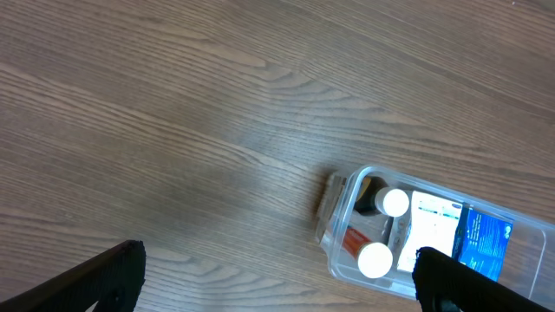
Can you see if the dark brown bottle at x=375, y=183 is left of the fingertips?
no

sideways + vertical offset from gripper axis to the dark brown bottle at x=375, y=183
right: 4.6 inches, then down: 4.1 inches

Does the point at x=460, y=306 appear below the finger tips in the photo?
yes

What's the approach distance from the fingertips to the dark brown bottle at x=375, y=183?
roughly 8.6 inches

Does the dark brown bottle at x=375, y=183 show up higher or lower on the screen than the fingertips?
higher

